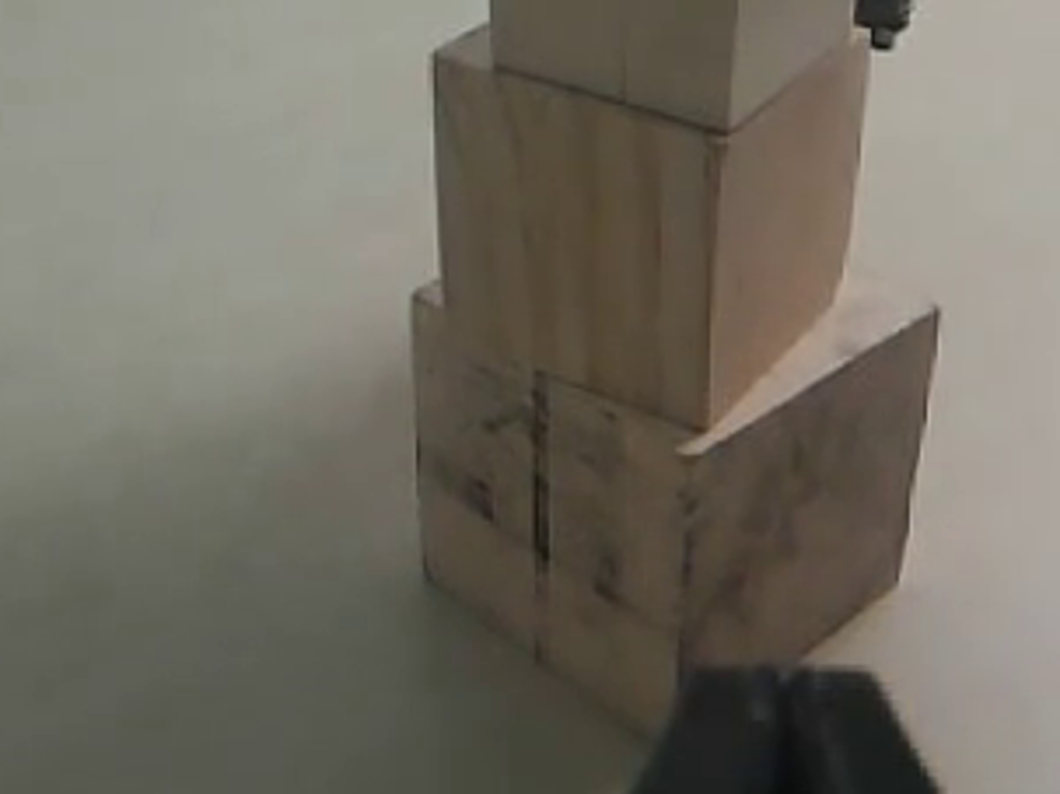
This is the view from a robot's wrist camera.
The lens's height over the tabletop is 28 cm.
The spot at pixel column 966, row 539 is 0 cm above the tabletop.
